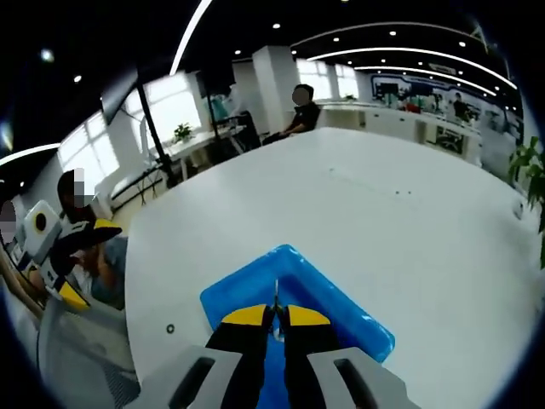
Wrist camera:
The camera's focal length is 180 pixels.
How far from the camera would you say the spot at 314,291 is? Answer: 19.1 centimeters
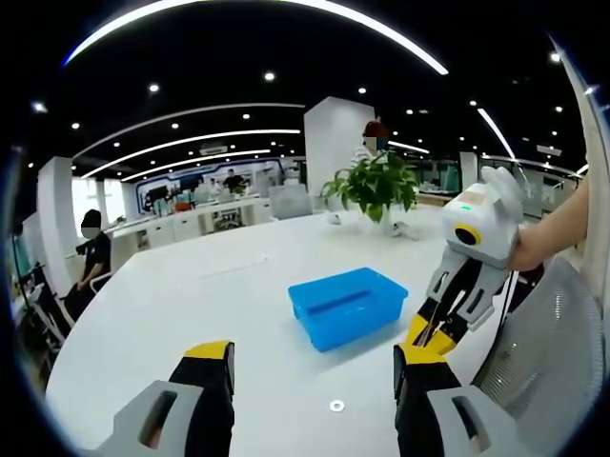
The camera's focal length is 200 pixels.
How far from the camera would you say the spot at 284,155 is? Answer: 478.2 centimeters
